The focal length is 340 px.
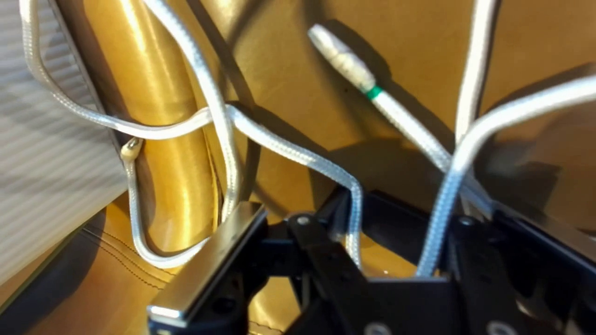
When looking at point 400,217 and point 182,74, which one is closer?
point 400,217

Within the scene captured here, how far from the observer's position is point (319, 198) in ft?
0.562

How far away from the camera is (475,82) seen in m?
0.113

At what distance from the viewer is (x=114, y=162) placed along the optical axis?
23.3 cm

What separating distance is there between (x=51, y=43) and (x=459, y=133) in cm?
21.6

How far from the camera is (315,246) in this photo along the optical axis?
105mm

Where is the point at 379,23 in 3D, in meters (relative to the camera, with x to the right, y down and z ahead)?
(0.029, -0.051, 0.121)

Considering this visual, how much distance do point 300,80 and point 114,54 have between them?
11.0 cm

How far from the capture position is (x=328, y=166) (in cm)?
15.0

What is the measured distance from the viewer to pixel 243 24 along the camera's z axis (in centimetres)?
14.6

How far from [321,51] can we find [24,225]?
0.190m

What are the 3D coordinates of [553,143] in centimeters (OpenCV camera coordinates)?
(8.4, -0.8, 11.3)

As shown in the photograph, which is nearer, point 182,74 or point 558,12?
point 558,12

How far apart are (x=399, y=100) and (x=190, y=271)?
9.4 centimetres

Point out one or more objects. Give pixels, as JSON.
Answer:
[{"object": "white braided cord", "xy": [298, 158]}, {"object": "green band", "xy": [374, 92]}]

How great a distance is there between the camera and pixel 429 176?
13.8cm

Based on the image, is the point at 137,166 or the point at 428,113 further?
the point at 137,166

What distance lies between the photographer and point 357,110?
0.459 ft
